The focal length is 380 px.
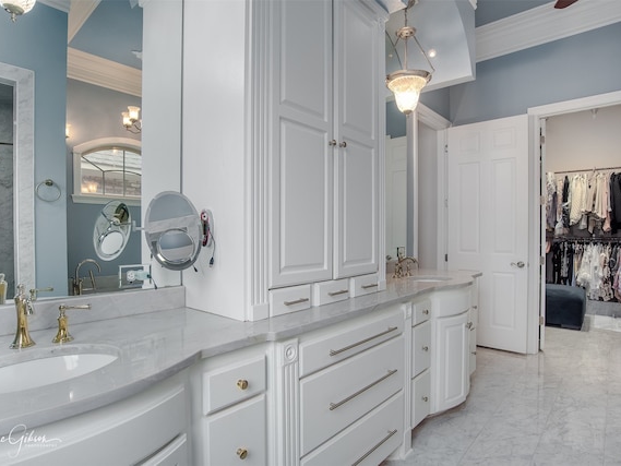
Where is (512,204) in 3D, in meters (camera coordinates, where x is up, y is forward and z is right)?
(0.28, 3.78, 2.00)

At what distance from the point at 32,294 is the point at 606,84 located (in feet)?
14.7

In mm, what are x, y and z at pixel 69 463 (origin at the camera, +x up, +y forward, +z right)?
(-483, 779, -506)

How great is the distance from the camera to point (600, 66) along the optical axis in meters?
3.47

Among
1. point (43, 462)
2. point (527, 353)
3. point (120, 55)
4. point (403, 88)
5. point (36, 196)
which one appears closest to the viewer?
point (43, 462)

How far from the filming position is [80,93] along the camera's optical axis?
150 centimetres

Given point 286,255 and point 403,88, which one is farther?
point 403,88

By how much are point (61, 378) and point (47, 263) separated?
50 centimetres

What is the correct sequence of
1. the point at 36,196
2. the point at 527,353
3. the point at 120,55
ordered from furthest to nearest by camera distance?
the point at 527,353 → the point at 120,55 → the point at 36,196

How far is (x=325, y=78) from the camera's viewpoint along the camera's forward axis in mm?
1802

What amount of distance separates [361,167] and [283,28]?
780 millimetres

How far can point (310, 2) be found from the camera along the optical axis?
1.72 meters

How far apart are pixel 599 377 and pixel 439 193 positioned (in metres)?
2.14

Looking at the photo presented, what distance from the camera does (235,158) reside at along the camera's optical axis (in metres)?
1.50

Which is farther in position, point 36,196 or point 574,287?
point 574,287

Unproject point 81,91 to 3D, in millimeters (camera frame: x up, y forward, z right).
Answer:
(574, 1502, -927)

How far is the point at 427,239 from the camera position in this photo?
13.3ft

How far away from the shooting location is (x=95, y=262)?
1534mm

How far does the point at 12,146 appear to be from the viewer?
51.6 inches

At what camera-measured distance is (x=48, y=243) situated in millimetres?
1406

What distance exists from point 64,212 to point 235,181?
0.66 meters

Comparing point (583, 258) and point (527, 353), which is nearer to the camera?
point (527, 353)

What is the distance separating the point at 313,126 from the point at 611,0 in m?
3.40
